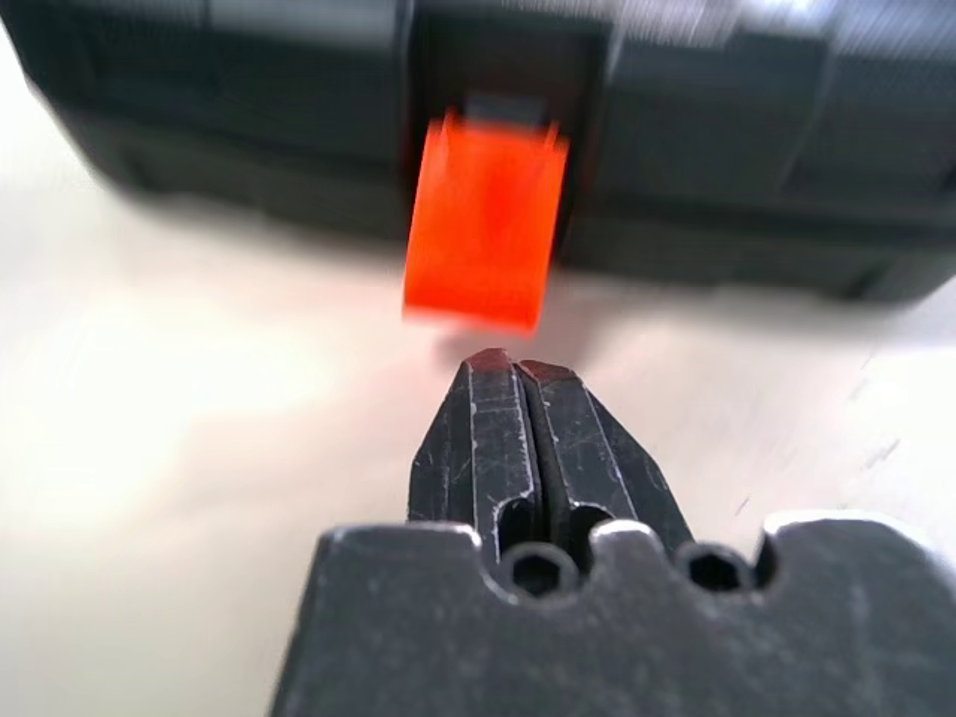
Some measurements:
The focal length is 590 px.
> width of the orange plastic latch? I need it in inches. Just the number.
1.0
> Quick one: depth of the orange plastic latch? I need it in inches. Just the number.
4.1
